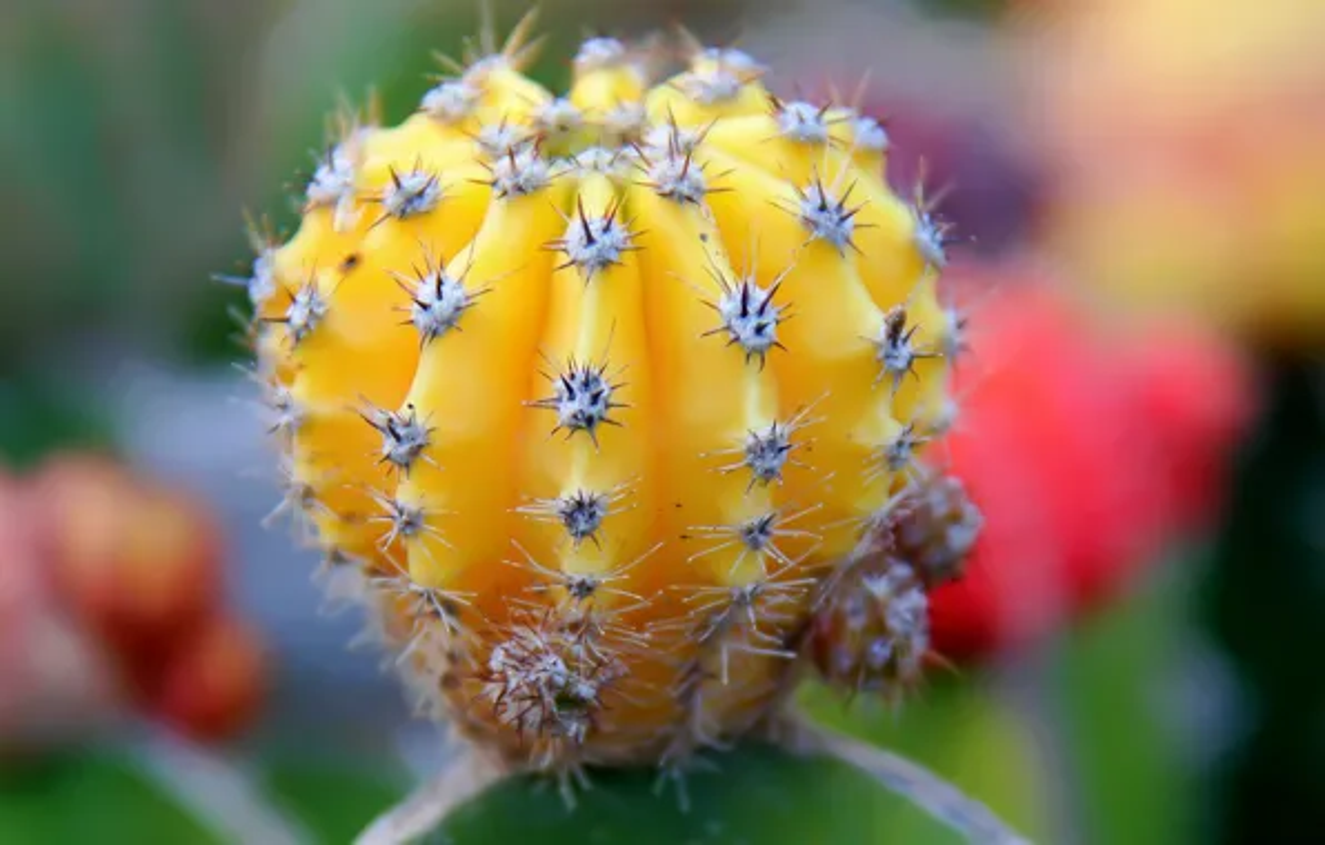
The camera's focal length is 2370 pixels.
Looking at this photo, what's the depth of the cactus crown near (616, 401)? Answer in centimetres. Round it. Leave out the unit.
=> 14
Of the spot at (794, 165) and the spot at (1045, 610), which has the smaller depth?
=> spot at (794, 165)
Report the depth value at the spot at (808, 199). Answer in centimetres. Round it. Leave out the unit.
=> 14
The cactus crown near (616, 401) to the spot at (794, 165), how far? Answer in centimetres. Round it. Leave out the unit.
=> 2
